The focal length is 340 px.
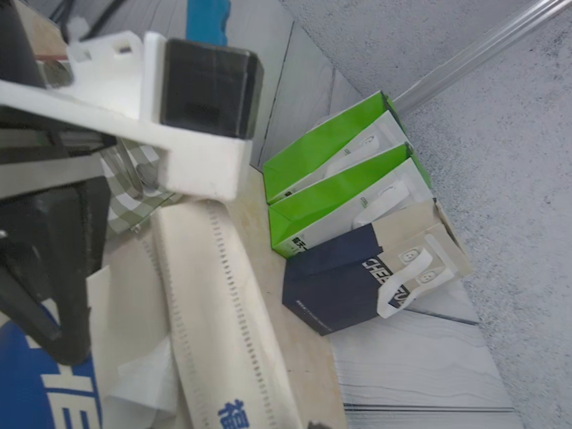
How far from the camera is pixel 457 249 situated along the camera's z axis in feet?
1.685

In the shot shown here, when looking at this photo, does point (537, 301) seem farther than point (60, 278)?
Yes

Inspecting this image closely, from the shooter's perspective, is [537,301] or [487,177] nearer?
[537,301]

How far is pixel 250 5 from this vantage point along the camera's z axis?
0.556 meters

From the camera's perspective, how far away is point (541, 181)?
59.7cm

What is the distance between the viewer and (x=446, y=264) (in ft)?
1.652

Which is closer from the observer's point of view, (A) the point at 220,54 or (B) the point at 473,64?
(A) the point at 220,54

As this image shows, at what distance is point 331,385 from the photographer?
583mm

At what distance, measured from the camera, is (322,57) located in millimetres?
651

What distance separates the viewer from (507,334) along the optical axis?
551mm

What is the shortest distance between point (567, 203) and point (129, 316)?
0.646 meters

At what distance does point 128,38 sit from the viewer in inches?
4.54

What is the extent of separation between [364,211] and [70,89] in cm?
50.5

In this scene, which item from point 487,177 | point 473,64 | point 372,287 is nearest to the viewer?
point 372,287

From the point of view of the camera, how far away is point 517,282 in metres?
0.567

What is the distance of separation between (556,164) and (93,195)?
0.672 meters

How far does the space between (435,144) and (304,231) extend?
0.317 m

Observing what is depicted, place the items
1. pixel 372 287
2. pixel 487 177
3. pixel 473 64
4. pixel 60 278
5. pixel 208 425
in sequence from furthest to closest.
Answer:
pixel 473 64
pixel 487 177
pixel 372 287
pixel 60 278
pixel 208 425

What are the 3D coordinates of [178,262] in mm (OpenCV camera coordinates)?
(-40, 17, 119)

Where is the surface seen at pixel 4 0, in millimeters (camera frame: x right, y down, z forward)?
(-113, -80, 126)

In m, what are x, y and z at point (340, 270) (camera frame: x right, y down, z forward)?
(0.080, 0.084, 0.538)

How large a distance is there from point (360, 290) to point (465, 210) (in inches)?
9.68

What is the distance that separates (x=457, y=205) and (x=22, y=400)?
0.672m
